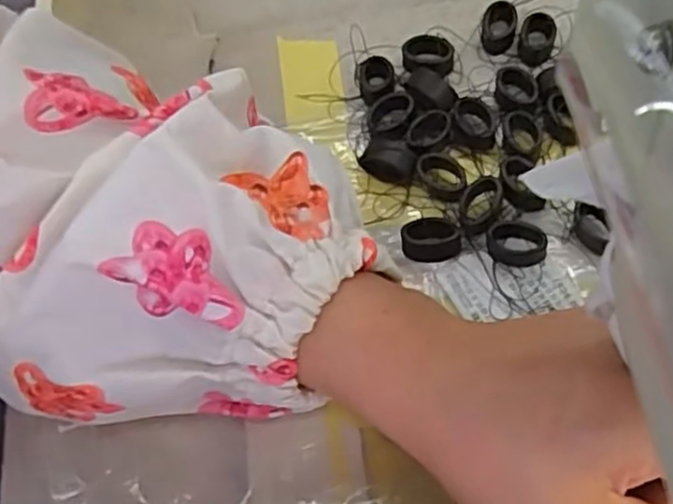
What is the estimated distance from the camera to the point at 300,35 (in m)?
0.313

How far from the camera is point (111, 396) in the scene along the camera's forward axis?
0.665 ft

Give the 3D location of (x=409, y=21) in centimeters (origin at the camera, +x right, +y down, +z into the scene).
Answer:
(3.3, -9.7, 30.0)

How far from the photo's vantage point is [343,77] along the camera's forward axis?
0.294 meters

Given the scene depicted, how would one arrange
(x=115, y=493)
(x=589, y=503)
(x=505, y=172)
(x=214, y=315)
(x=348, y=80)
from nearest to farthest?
(x=589, y=503) → (x=214, y=315) → (x=115, y=493) → (x=505, y=172) → (x=348, y=80)

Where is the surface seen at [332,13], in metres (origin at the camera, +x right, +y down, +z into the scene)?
(0.001, -0.104, 0.316)

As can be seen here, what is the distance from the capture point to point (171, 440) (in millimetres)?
240

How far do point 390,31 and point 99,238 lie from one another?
164mm

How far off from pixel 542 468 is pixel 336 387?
6.0cm

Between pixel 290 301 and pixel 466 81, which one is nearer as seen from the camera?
pixel 290 301

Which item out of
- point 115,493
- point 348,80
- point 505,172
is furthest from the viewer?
point 348,80

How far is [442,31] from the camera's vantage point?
298 millimetres

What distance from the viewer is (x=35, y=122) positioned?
211 millimetres

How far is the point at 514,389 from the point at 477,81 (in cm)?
14.9

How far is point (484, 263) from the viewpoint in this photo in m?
0.250

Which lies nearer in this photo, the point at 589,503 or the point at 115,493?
the point at 589,503

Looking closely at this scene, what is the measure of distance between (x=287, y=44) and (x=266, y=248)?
0.485ft

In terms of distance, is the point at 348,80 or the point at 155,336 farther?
the point at 348,80

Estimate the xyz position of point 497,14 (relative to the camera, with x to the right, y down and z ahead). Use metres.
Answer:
(0.070, -0.101, 0.296)

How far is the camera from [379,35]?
301mm

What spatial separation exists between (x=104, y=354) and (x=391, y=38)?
0.571 feet

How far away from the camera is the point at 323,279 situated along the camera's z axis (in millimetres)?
191

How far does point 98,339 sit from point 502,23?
203 millimetres
